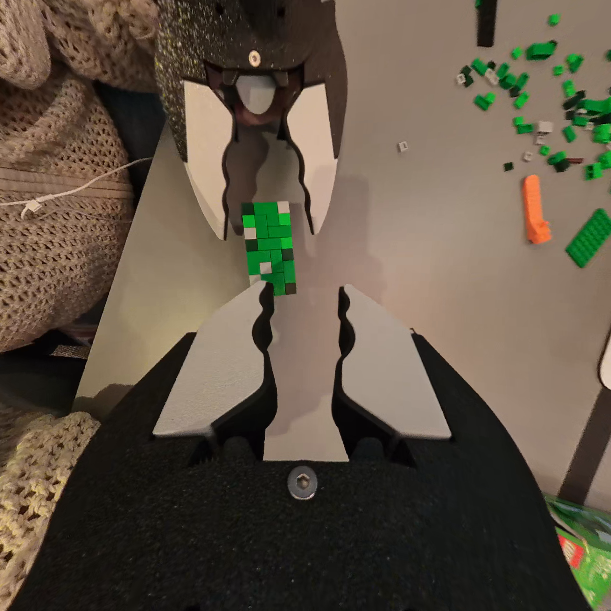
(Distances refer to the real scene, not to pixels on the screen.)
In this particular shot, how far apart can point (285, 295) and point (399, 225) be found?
137 millimetres

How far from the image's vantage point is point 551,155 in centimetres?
28.3

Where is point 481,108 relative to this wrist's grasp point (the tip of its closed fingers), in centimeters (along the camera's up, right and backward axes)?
(19.3, 18.1, -12.1)

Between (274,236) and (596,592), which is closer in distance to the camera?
(274,236)

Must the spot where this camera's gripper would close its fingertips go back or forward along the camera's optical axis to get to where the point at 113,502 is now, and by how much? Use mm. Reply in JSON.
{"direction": "back", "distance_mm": 94}

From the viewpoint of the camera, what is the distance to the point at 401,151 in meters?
0.255

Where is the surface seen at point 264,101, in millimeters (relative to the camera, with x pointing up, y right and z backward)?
(136, -27, -170)

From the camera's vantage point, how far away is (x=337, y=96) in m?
0.155

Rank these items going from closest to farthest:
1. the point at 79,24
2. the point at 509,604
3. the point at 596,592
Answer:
the point at 509,604 < the point at 79,24 < the point at 596,592

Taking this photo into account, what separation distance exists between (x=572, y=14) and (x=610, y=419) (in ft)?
1.558

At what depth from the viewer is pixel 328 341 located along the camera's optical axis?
0.261 meters

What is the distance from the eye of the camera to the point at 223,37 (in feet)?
0.431

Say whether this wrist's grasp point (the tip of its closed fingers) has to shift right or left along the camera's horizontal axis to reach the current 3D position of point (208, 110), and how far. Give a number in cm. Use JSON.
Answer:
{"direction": "left", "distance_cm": 5.7}

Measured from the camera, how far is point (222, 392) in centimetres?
7.1

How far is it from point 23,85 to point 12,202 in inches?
3.11

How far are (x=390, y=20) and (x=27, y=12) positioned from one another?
28.2cm

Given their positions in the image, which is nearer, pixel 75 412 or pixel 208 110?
pixel 208 110

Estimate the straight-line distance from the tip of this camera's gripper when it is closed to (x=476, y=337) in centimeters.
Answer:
24.6

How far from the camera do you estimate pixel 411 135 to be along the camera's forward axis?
0.838 ft

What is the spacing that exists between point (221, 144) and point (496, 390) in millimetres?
369

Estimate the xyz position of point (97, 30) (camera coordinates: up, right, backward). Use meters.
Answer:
(0.203, -0.153, -0.189)

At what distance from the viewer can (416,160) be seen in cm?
25.8

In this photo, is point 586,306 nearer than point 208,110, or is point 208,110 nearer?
point 208,110

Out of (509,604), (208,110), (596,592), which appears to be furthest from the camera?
(596,592)

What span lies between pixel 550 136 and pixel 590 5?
139mm

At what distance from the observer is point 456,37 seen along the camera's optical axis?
0.253 meters

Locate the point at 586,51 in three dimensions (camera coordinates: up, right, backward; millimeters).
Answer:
(276, 305, -278)
